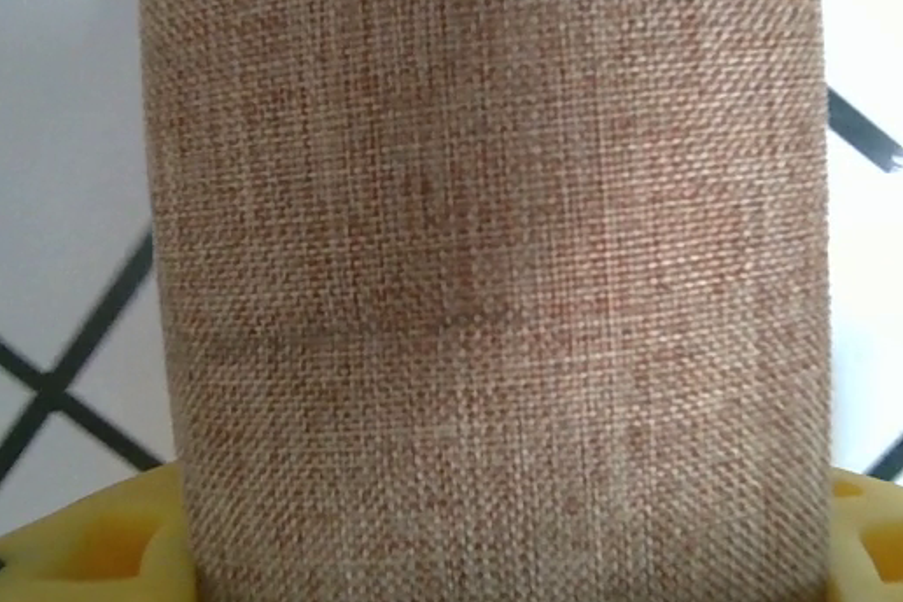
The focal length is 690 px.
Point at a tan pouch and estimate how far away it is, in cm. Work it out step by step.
Location: (489, 161)
Edges: (156, 229), (826, 229)
Size in the image = 826 - 156 = 670 px
True size ≈ 5.9 cm
Distance from the camera = focal length × true size / size in the image = 690 × 5.9 / 670 = 6.1 cm
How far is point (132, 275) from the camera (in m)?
0.098
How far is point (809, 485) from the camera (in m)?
0.062
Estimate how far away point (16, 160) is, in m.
0.097
